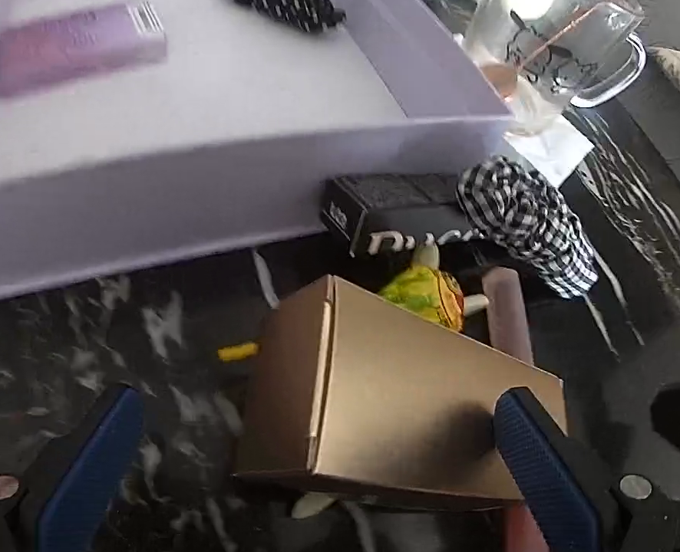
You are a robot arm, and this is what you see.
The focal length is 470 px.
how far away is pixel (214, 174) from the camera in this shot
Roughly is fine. I'd estimate 5 inches.
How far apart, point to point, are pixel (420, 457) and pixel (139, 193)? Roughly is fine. Roughly 4 inches in a straight line.
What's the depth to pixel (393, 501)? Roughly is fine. Pixel (393, 501) sits about 4 inches away.
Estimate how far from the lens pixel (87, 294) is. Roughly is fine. 6 inches or so.
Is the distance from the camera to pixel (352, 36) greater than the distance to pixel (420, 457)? yep
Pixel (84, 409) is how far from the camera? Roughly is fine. 5 inches, roughly.
